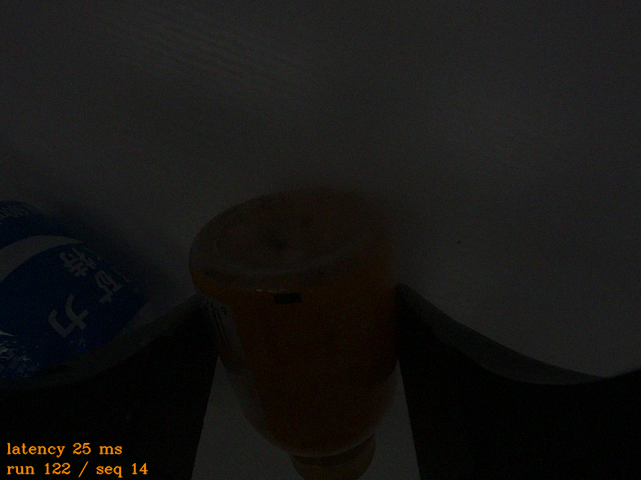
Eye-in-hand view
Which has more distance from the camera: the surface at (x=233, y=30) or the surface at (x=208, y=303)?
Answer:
surface at (x=233, y=30)
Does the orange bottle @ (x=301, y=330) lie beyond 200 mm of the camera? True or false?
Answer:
false
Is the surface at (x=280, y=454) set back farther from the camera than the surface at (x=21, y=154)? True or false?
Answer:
true
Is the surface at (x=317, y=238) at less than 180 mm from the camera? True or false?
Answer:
true
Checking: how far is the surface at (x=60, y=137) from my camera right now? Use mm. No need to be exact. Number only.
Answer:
171
